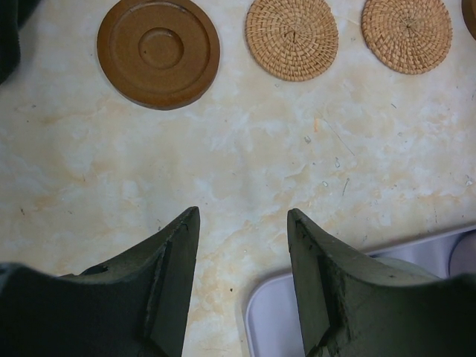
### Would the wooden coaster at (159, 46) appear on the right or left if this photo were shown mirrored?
right

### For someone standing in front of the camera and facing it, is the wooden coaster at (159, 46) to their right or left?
right

